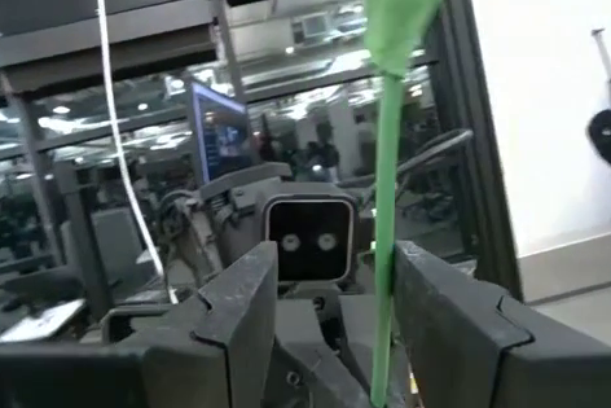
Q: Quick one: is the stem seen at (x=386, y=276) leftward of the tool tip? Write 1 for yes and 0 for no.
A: 0
